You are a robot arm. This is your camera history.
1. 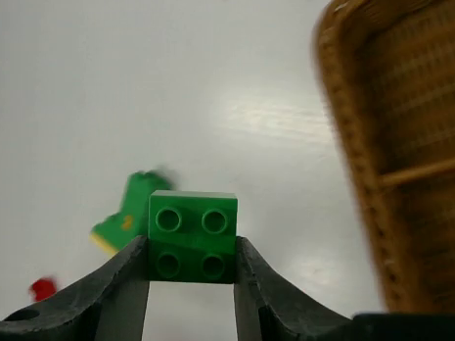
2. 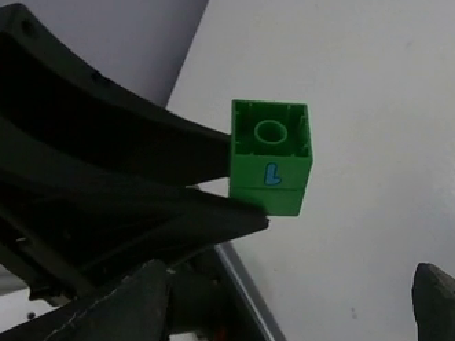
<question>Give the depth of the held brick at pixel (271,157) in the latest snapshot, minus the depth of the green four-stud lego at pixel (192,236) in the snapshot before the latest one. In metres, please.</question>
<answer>0.078 meters</answer>
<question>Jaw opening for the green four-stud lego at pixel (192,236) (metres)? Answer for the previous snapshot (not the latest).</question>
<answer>0.031 meters</answer>
